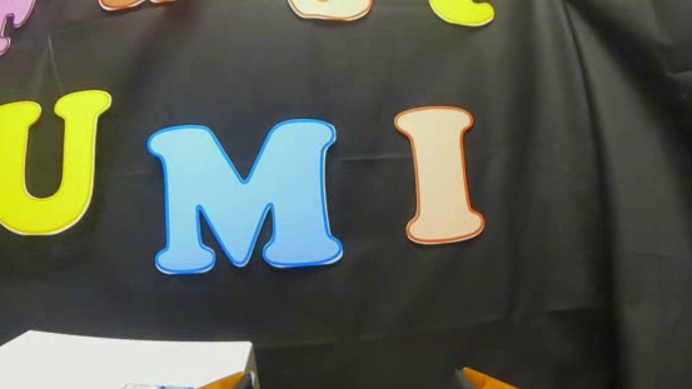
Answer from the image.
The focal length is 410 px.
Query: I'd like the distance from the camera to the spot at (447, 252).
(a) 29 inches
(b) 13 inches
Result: (a) 29 inches
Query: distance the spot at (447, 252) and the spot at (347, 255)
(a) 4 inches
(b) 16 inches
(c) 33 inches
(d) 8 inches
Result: (d) 8 inches
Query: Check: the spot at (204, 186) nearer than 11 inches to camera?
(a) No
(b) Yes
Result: (a) No
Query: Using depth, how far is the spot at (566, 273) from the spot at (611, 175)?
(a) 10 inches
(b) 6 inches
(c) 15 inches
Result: (a) 10 inches
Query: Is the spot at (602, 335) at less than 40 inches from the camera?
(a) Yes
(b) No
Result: (a) Yes
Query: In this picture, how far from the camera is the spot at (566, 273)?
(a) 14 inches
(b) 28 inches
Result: (b) 28 inches
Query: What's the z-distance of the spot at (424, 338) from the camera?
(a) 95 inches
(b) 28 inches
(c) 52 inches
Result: (b) 28 inches
